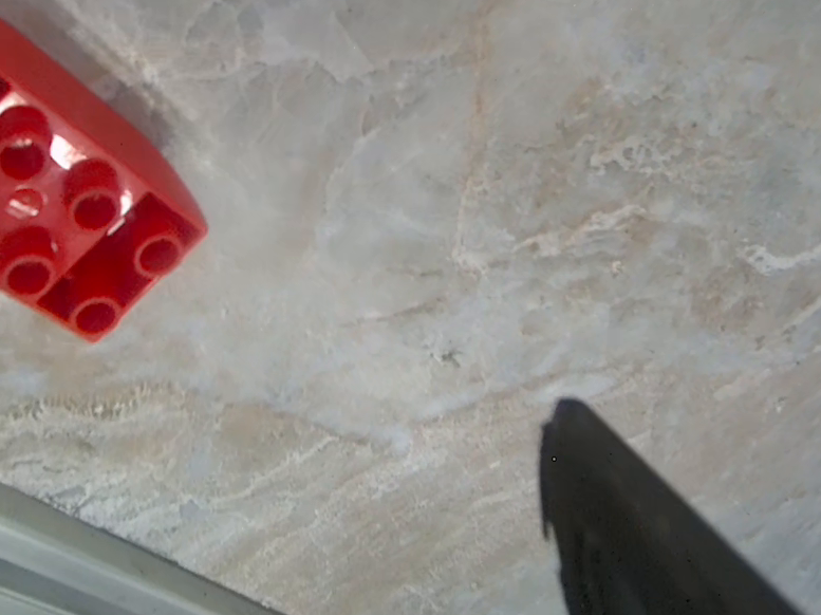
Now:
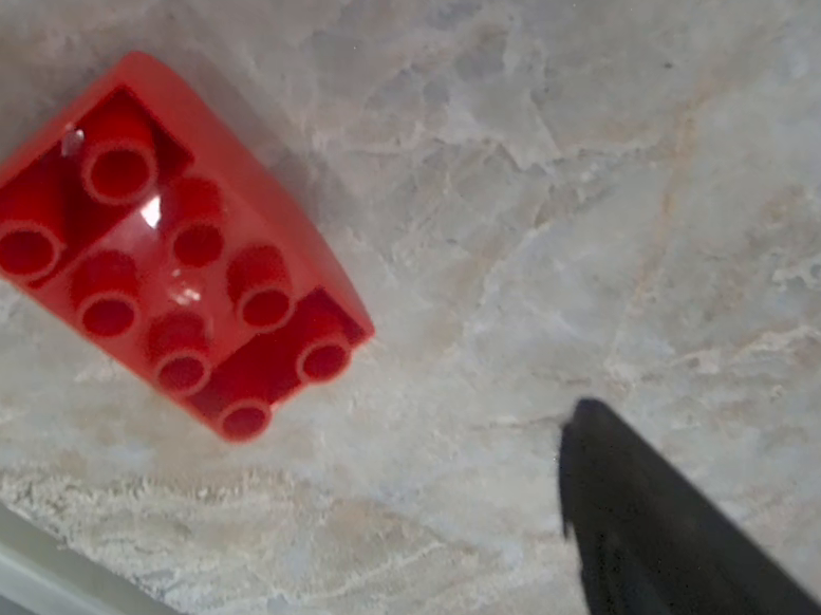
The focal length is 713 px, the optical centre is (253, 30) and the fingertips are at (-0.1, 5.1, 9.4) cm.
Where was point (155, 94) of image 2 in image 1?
out of view
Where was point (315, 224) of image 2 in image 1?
[158, 148]
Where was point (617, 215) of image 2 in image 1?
[436, 117]
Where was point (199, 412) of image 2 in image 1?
[52, 314]
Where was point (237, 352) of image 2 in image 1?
[83, 257]
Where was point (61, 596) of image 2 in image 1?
out of view
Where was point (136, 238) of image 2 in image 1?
out of view
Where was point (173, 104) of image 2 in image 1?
out of view
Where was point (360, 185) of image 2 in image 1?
[196, 110]
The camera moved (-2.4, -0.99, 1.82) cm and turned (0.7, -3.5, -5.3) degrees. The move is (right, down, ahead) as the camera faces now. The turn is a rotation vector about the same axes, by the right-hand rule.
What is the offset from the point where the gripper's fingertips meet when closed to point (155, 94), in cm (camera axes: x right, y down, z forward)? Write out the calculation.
Same point in image 1: out of view, so can't triangulate
Depth by eye ≈ 9.2 cm
Right of the camera = (x − centre x) × depth / focal length = (155 − 253) × 9.2 / 713 = -1.3 cm
Down from the camera = (y − centre y) × depth / focal length = (94 − 30) × 9.2 / 713 = 0.8 cm
From the fingertips = (right, down, depth) − fingertips = (-1.3, 0.8, 9.2) − (-0.1, 5.1, 9.4) = (-1.2, -4.3, -0.2) cm
Between the fingers? no
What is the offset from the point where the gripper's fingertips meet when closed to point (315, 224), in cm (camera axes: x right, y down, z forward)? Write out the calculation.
Same point in image 1: (158, 148)
Lens distortion: small
Without the rotation = (158, 148) rotated by (-0.7, 3.5, 5.3) degrees = (191, 149)
Disparity in x = 191 − 315 = -124 px
Pixels from centre = 191 − 253 = -62 px
Depth = (focal length × move right − pixels from centre × move ahead) / disparity = (713 × (-2.4) − (-62) × 1.82) / (-124) = (-1711.2 − (-112.84)) / (-124) = -1598.36 / (-124) = 12.9 cm
Right of the camera ≈ 1.1 cm
Down from the camera ≈ 3.3 cm
From the fingertips = (right, down, depth) − fingertips = (1.1, 3.3, 12.9) − (-0.1, 5.1, 9.4) = (1.2, -1.8, 3.5) cm
Between the fingers? no
